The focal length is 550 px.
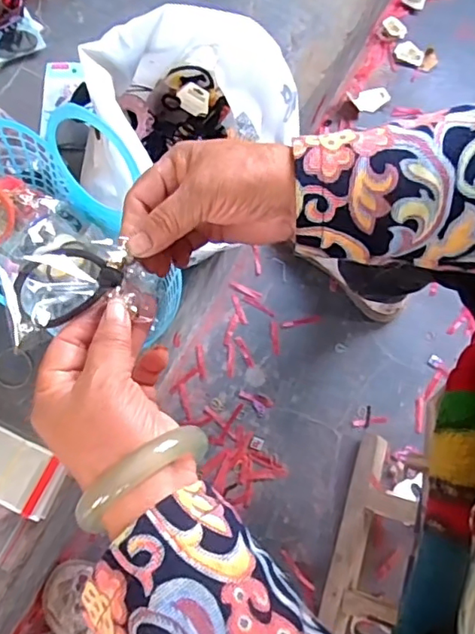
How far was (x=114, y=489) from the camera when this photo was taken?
0.265m

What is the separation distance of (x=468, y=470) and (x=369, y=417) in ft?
1.064

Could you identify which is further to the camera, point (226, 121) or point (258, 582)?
point (226, 121)

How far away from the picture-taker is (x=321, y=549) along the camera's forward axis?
76.1cm

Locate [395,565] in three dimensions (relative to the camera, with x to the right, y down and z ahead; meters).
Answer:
(0.202, 0.320, 0.761)

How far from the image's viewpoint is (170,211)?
309 mm

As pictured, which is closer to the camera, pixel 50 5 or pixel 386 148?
pixel 386 148

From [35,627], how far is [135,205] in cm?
61.8

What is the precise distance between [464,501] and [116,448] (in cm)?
33.3

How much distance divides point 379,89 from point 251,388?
0.574 metres

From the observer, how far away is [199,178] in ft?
1.007

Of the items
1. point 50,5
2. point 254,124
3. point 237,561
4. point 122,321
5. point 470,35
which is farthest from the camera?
point 470,35

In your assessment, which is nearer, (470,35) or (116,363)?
(116,363)

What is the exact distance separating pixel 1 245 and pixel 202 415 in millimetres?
385

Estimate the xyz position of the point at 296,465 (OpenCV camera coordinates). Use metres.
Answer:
(0.078, 0.201, 0.783)

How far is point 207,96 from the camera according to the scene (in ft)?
2.200

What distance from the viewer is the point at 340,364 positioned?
0.834 m

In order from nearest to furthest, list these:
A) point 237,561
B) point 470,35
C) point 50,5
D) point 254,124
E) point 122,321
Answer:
point 237,561, point 122,321, point 254,124, point 50,5, point 470,35

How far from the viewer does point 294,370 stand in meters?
0.827

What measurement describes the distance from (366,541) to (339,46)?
26.41 inches

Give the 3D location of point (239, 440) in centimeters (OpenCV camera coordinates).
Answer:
(-0.1, 17.0, 78.7)

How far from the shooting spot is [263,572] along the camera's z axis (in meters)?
0.272

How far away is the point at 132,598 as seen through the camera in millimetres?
249
